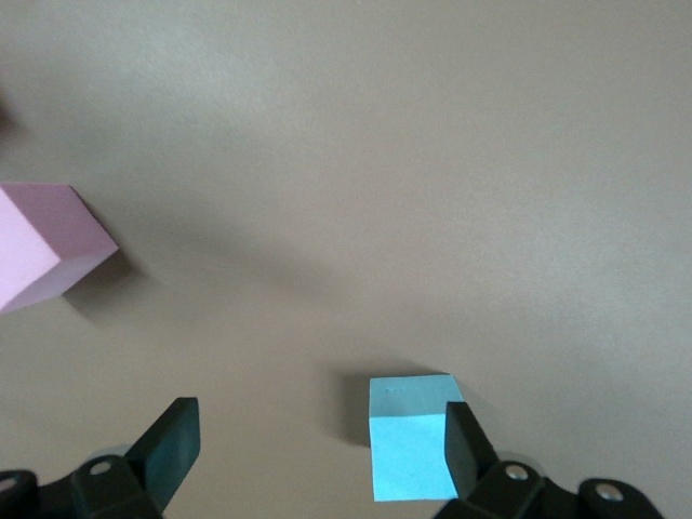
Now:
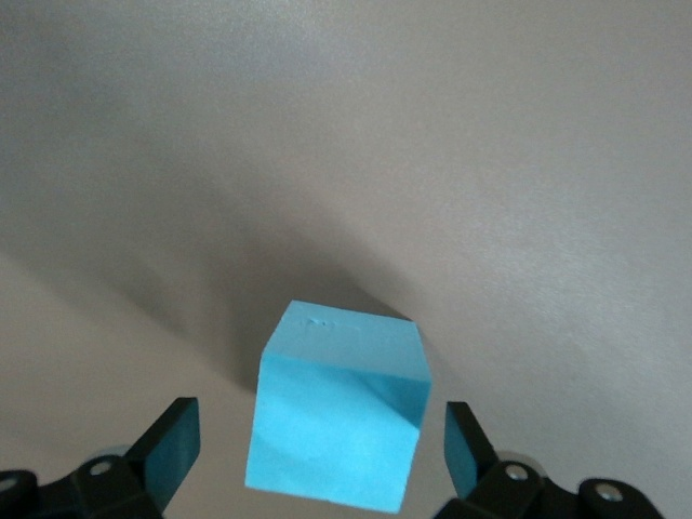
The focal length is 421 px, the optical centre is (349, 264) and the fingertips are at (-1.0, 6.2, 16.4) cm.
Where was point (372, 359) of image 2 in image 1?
[431, 406]
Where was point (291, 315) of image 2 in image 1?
[374, 389]
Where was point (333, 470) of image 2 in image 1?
[425, 480]
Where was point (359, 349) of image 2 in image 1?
[421, 401]
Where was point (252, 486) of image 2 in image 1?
[379, 500]
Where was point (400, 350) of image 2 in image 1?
[446, 395]
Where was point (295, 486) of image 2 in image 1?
[405, 494]
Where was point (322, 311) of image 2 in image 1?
[392, 382]
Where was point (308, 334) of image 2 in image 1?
[389, 399]
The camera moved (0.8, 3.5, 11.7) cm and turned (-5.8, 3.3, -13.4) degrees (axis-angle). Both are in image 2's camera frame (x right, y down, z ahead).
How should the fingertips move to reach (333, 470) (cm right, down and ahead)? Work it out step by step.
Same point in image 1: (425, 480)
Lens distortion: small
With the camera's turn undone = (425, 480) rotated by (5.8, -3.3, 13.4) degrees = (353, 436)
Disparity in y = 436 - 470 = -34 px
Pixels from centre = 436 - 264 = 172 px
Depth = (focal length × move down - pixels from centre × move ahead) / disparity = (421 × 3.5 - 172 × 11.7) / (-34) = (1473.5 - 2012.4) / (-34) = -538.9 / (-34) = 15.8 cm
Right of the camera = (x - centre x) × depth / focal length = (333 - 349) × 15.8 / 421 = -0.6 cm
Down from the camera = (y - centre y) × depth / focal length = (470 - 264) × 15.8 / 421 = 7.7 cm
From the fingertips = (right, down, depth) - fingertips = (-0.6, 7.7, 15.8) - (-1.0, 6.2, 16.4) = (0.4, 1.5, -0.6) cm
Is that point where the fingertips would close? maybe
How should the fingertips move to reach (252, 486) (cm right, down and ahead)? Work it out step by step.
Same point in image 1: (379, 500)
Lens distortion: small
With the camera's turn undone = (379, 500) rotated by (5.8, -3.3, 13.4) degrees = (306, 445)
Disparity in x = 306 - 252 = 54 px
Pixels from centre = 306 - 349 = -43 px
Depth = (focal length × move right - pixels from centre × move ahead) / disparity = (421 × 0.8 - (-43) × 11.7) / 54 = (336.8 - (-503.1)) / 54 = 839.9 / 54 = 15.6 cm
Right of the camera = (x - centre x) × depth / focal length = (252 - 349) × 15.6 / 421 = -3.6 cm
Down from the camera = (y - centre y) × depth / focal length = (486 - 264) × 15.6 / 421 = 8.2 cm
From the fingertips = (right, down, depth) - fingertips = (-3.6, 8.2, 15.6) - (-1.0, 6.2, 16.4) = (-2.6, 2.0, -0.8) cm
Is that point where the fingertips would close? no
